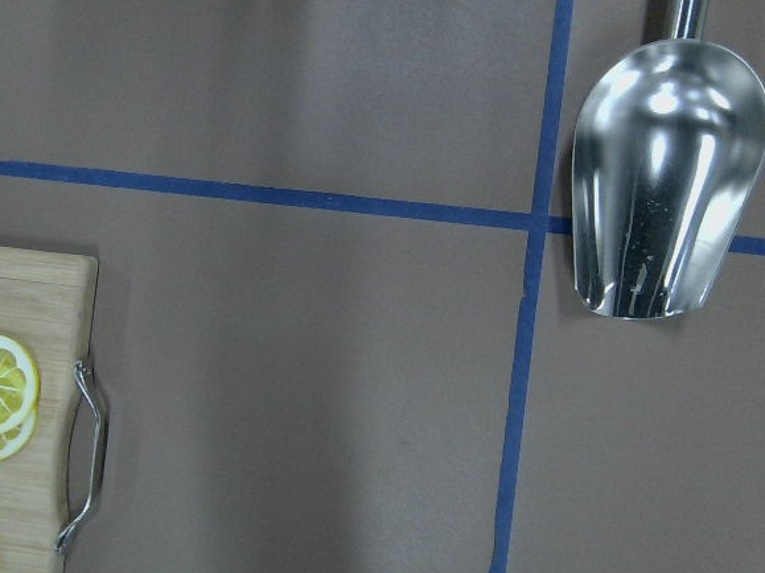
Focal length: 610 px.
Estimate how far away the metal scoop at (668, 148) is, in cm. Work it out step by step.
Actual size ≈ 15.7 cm
Edge pixels: (668, 19), (668, 316)
Size in the image = 316 − 19 = 297 px
Distance = focal length × actual size / size in the image = 610 × 15.7 / 297 = 32.2 cm
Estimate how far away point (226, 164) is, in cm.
37.0
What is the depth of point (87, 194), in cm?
37.6
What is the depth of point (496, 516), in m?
0.36
